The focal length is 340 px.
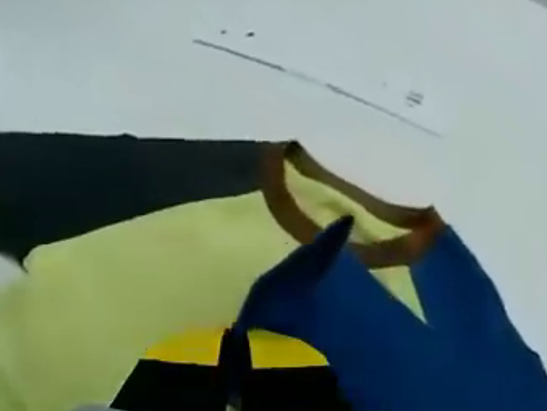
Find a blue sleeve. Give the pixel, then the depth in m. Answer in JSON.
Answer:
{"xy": [419, 334], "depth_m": 0.193}

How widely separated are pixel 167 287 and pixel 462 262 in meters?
0.201

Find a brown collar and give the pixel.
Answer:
[340,214]

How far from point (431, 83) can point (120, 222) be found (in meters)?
0.326

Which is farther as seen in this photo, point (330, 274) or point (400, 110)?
point (400, 110)

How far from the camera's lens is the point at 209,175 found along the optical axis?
0.258 metres

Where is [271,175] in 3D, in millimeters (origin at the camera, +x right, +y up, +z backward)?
(-2, 22, -256)

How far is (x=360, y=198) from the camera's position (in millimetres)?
244

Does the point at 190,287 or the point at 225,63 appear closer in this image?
the point at 190,287

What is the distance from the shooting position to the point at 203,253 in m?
0.224

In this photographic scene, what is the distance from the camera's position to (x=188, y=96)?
311mm

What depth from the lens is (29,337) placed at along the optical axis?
0.181m

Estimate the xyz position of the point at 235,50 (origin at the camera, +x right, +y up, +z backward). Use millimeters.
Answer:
(-39, 170, -350)

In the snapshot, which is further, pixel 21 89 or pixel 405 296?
pixel 21 89

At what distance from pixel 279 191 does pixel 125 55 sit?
0.885 ft

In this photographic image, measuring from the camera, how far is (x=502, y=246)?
22.6 cm

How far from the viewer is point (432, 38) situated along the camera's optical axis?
0.369 m

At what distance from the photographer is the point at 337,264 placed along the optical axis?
0.704 ft

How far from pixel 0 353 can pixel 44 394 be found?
52 millimetres
